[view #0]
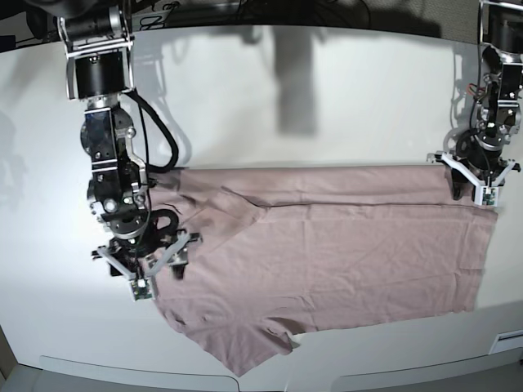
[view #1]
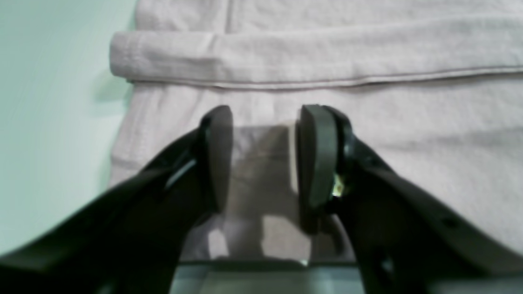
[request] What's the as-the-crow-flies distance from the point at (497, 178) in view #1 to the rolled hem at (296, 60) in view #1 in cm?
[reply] ~12.0 centimetres
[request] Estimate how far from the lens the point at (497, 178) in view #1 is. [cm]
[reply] ~11.9 centimetres
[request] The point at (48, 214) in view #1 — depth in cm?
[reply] ~15.0 centimetres
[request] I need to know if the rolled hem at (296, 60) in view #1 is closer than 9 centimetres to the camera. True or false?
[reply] false
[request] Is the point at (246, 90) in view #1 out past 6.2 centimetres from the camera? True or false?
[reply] true
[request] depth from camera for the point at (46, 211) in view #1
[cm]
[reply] ~15.1 centimetres
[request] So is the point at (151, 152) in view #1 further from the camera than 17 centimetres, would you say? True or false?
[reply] false
